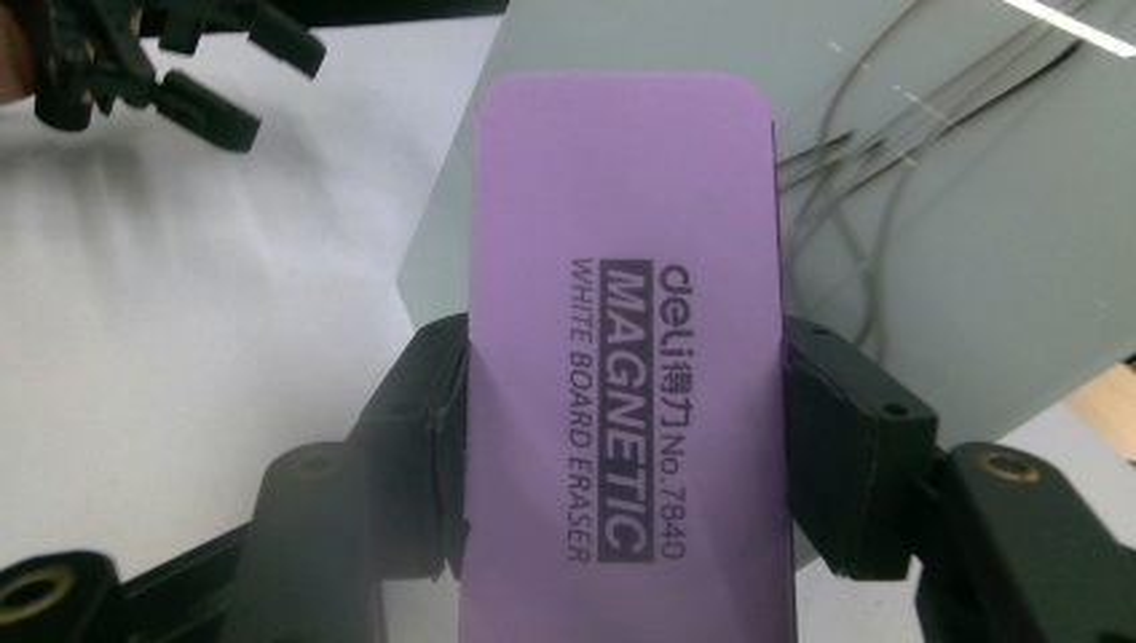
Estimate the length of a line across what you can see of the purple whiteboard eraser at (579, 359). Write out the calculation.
Physical size ≈ 4.5 cm
Opposite edges: (472, 359), (778, 359)
Size in pixels = 778 - 472 = 306 px
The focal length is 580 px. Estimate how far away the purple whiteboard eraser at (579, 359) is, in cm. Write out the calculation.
Distance from the camera = focal length · physical size / size in pixels = 580 · 4.5 / 306 = 8.5 cm
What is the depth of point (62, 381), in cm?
25.0
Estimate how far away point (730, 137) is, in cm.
9.0
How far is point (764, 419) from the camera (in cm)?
8.5
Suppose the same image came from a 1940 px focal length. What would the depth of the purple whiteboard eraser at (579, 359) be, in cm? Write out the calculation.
Distance from the camera = focal length · physical size / size in pixels = 1940 · 4.5 / 306 = 28.5 cm
